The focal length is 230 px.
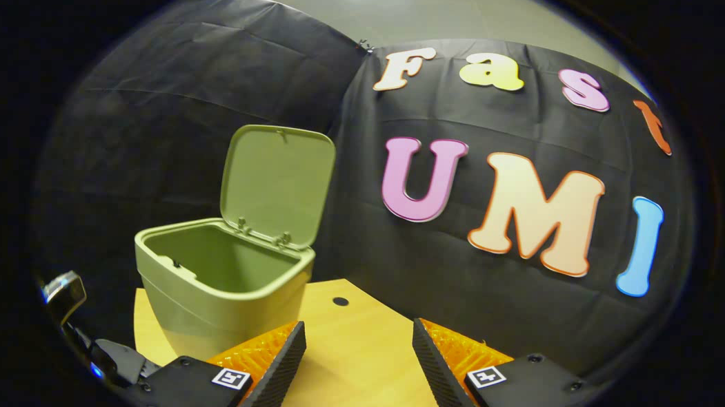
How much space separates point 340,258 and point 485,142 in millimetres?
697

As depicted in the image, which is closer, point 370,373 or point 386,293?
point 370,373

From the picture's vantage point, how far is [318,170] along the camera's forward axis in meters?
0.278

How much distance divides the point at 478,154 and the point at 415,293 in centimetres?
49.8

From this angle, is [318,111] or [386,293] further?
[318,111]

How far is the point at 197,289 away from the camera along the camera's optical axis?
125 mm

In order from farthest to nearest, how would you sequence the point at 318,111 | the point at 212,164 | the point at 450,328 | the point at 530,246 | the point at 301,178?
the point at 318,111
the point at 212,164
the point at 450,328
the point at 530,246
the point at 301,178

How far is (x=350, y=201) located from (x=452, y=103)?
560mm

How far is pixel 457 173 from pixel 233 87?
88.6 centimetres

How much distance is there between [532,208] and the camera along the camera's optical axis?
41.5 centimetres

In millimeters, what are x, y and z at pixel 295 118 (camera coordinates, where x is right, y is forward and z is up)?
(-271, 810, 405)

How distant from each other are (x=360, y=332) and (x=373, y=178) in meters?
0.579

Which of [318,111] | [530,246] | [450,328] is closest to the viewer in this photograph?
[530,246]

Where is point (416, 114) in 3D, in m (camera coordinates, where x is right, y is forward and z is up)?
(0.191, 0.707, 0.367)

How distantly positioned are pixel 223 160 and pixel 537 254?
39.38 inches

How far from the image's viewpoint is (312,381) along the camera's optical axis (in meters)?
0.265

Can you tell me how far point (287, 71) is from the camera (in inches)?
27.37

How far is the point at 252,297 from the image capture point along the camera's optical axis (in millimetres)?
144

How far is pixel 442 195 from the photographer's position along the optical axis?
591 mm

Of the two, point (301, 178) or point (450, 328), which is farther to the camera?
point (450, 328)

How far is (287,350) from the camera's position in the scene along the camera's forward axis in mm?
89

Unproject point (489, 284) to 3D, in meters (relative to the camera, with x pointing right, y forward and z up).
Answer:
(0.326, 0.450, -0.222)

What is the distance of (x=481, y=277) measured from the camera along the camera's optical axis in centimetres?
47.1
